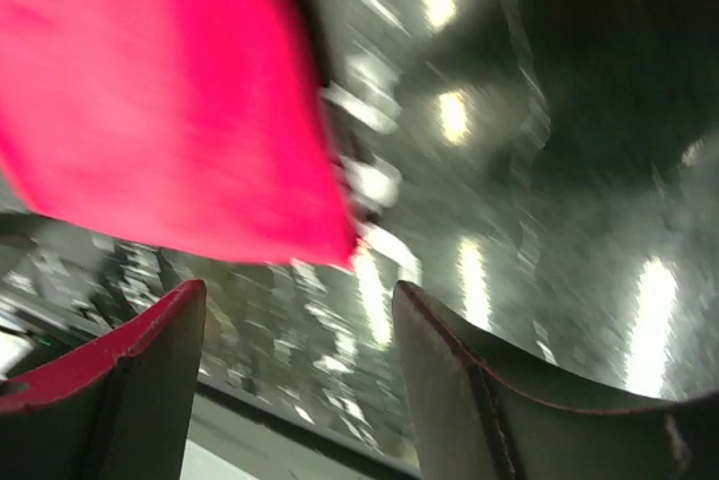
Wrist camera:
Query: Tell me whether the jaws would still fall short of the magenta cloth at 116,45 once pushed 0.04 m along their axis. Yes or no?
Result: yes
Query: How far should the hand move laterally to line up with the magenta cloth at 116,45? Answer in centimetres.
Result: left by 6.1 cm
